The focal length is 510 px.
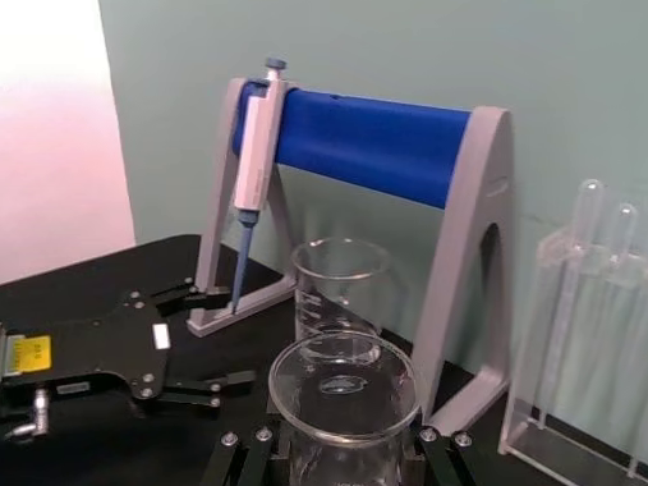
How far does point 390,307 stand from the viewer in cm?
56.5

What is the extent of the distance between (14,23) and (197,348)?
65.1cm

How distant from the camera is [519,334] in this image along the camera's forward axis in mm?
464

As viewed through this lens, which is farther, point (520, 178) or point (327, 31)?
point (327, 31)

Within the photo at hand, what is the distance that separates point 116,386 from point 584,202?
0.320 metres

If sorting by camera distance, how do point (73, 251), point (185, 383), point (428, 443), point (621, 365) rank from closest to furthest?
point (428, 443) → point (185, 383) → point (621, 365) → point (73, 251)

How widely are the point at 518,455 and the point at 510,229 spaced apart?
18.1cm

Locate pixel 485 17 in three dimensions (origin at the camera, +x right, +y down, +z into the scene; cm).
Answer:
(12.8, -17.9, 39.7)

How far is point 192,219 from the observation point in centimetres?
85.1

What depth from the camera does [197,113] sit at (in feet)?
2.434

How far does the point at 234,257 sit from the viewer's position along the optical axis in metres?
0.738

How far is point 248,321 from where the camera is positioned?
1.905ft

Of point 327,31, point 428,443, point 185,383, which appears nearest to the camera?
point 428,443

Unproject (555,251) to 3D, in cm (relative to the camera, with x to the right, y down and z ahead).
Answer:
(15.8, 0.6, 34.4)

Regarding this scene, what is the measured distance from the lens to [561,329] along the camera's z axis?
0.370 metres

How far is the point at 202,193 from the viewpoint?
800 mm

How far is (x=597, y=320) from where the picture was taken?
39.2 centimetres

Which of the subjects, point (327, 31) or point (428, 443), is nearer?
point (428, 443)

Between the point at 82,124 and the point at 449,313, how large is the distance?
2.701 ft

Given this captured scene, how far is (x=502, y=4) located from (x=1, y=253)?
0.914 meters

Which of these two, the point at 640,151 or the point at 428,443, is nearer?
the point at 428,443

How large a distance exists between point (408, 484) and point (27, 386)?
0.246 meters

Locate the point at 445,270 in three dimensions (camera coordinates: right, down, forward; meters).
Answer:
(0.083, 0.019, 0.344)
